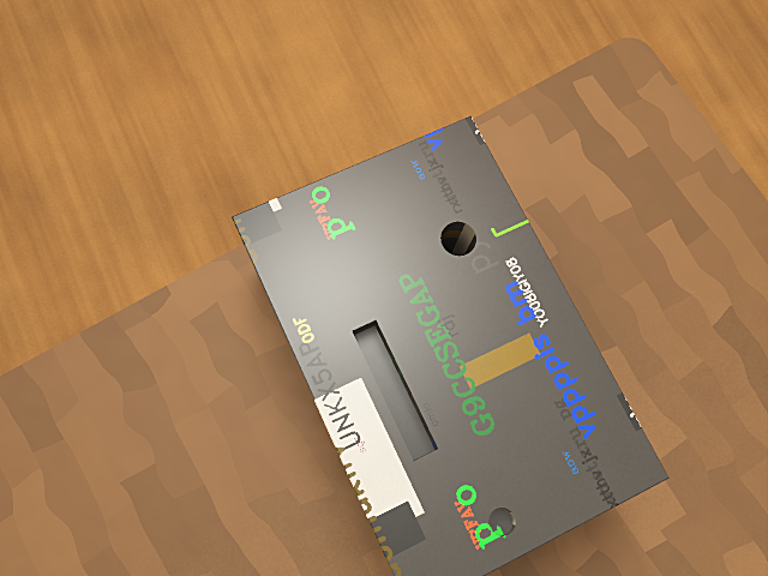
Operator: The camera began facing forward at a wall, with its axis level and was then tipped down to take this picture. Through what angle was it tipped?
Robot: 76°.
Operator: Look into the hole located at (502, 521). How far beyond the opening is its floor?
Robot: 0.004 metres.
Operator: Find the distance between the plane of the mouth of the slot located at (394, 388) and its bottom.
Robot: 0.011 metres.
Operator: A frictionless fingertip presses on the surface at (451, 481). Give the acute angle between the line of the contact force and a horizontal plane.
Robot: 90°.
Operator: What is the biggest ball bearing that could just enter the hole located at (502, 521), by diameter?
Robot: 0.009 metres.
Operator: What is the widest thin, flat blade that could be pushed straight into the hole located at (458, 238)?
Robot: 0.014 metres.
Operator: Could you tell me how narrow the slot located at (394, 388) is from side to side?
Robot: 0.010 metres.
